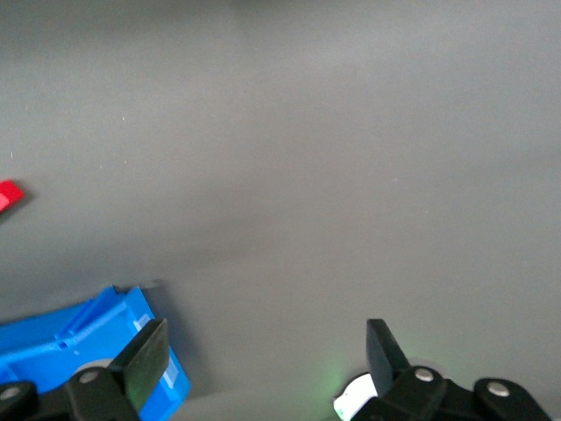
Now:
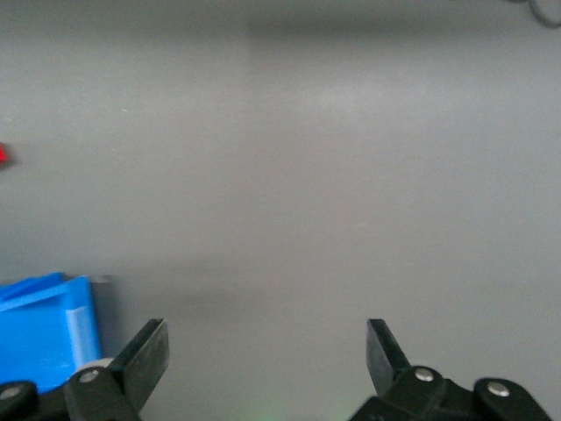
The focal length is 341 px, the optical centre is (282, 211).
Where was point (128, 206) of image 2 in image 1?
[155, 213]
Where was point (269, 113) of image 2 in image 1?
[275, 86]
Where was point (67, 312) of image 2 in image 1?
[135, 323]
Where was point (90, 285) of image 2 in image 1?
[143, 292]
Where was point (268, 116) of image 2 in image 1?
[275, 89]
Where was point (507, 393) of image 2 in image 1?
on the gripper
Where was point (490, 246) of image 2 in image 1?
[528, 172]
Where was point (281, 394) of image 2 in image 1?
[340, 345]
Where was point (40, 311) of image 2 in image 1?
[105, 322]
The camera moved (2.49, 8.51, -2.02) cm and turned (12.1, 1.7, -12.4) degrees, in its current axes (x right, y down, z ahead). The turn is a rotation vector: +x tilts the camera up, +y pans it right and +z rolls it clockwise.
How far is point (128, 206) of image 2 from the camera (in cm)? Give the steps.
In image 1: (155, 213)
Lens distortion: small
With the camera's turn undone = (155, 213) rotated by (-12.1, -1.7, 12.4) degrees = (136, 256)
Disparity in y = 256 − 206 = 50 px
Pixels from centre = 256 − 211 = 45 px
Depth = (focal length × move down − pixels from centre × move ahead) ÷ disparity = (341 × 8.51 − 45 × (-2.02)) ÷ 50 = (2901.91 − (-90.9)) ÷ 50 = 2992.81 ÷ 50 = 59.9 cm
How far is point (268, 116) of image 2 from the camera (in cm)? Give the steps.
In image 1: (275, 89)
Lens distortion: small
With the camera's turn undone = (275, 89) rotated by (-12.1, -1.7, 12.4) degrees = (283, 165)
Disparity in y = 165 − 116 = 49 px
Pixels from centre = 165 − 211 = -46 px
Depth = (focal length × move down − pixels from centre × move ahead) ÷ disparity = (341 × 8.51 − (-46) × (-2.02)) ÷ 49 = (2901.91 − 92.92) ÷ 49 = 2808.99 ÷ 49 = 57.3 cm
